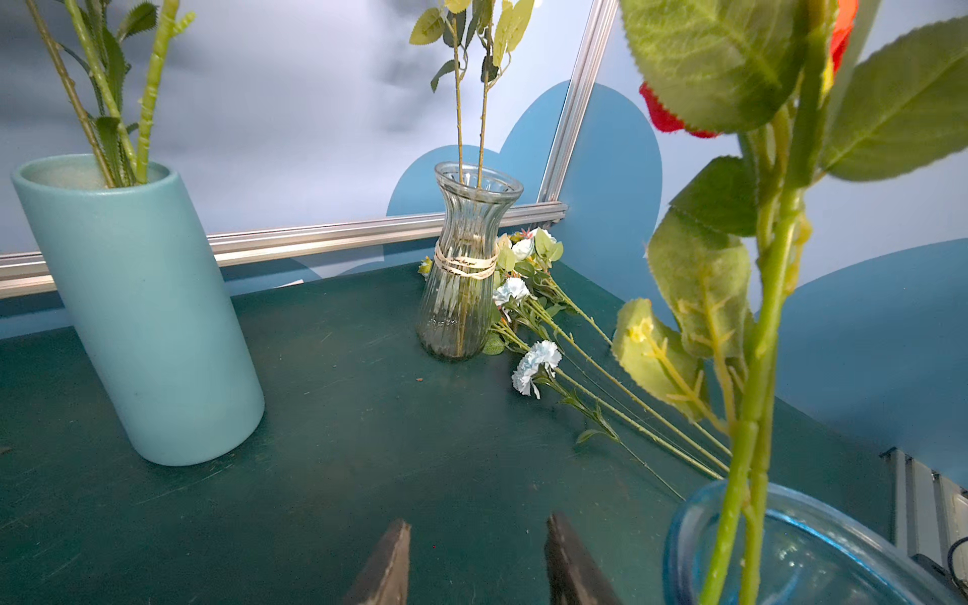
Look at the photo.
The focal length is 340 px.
Question: how far r the fingers from the green stem at pixel (109, 177)
Answer: About 27.9 cm

Question: What side-to-side motion aligns the claw with the vase at pixel (122, 242)?
Answer: Left by 19.7 cm

Question: how much further forward from the jaw tips to the vase at pixel (122, 242)
Answer: About 12.5 cm

Question: To have my jaws aim straight at the vase at pixel (122, 242), which way in my camera view: up or down?
Answer: Up

